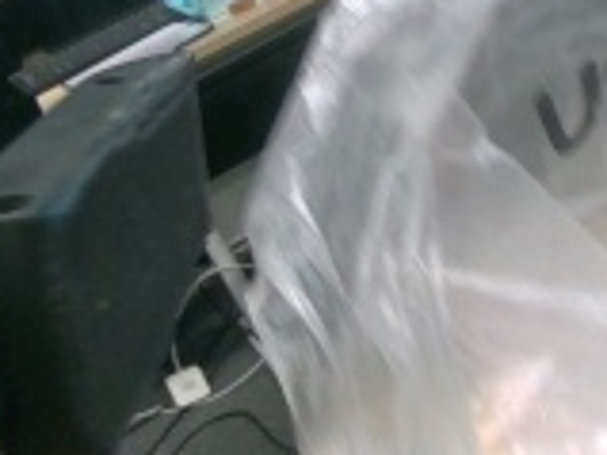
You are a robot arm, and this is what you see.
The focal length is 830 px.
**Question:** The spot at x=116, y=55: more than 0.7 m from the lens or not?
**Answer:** Yes.

